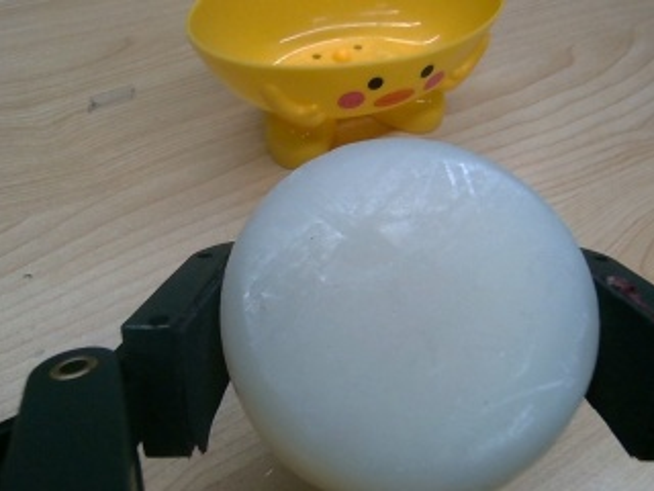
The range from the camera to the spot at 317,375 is 6.3 cm.
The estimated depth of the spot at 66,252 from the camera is 17.1 cm.
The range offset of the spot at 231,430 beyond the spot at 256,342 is 7.5 cm.
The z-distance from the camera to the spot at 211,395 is 7.8 cm.
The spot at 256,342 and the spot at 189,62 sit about 20.4 cm from each other.
